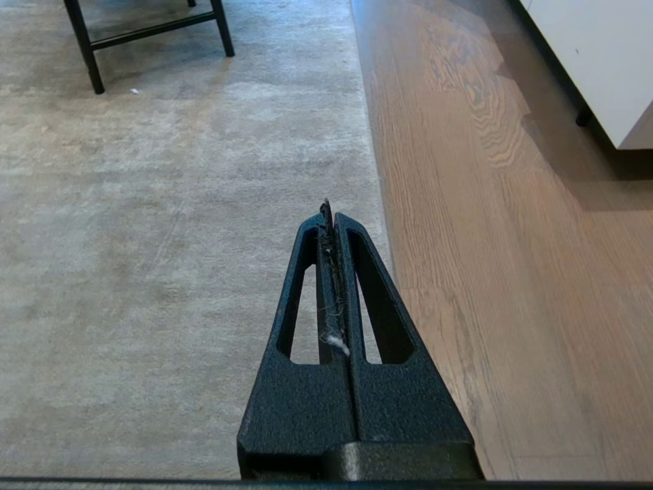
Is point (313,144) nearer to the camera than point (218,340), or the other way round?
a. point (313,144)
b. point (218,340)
b. point (218,340)
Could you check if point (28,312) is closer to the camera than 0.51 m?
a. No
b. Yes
a. No
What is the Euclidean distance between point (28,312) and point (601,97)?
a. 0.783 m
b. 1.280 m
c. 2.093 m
b. 1.280 m
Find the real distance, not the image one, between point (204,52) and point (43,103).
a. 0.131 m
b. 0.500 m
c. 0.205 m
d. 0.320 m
b. 0.500 m
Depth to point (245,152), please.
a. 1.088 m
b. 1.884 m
a. 1.088 m
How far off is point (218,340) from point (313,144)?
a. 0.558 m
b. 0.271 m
a. 0.558 m
